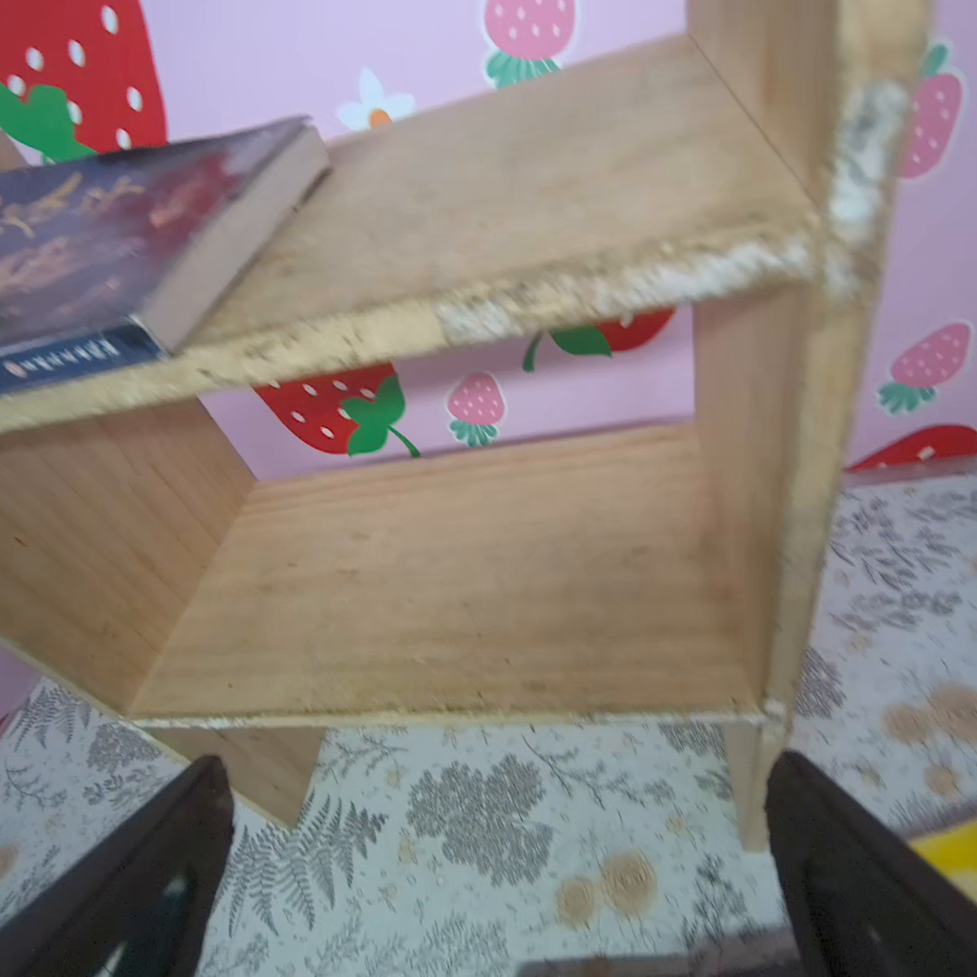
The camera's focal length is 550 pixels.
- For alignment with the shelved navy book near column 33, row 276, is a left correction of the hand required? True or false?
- true
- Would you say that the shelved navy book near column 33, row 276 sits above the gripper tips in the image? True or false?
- True.
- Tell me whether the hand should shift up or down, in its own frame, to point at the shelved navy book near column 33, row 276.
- For pointing at the shelved navy book near column 33, row 276, the required vertical shift in the tool frame is up.
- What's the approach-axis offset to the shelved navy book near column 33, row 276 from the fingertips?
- The approach-axis offset between the TCP and the shelved navy book near column 33, row 276 is 13.1 centimeters.
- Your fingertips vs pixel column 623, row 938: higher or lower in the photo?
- In the photo, the fingertips appear higher than pixel column 623, row 938.
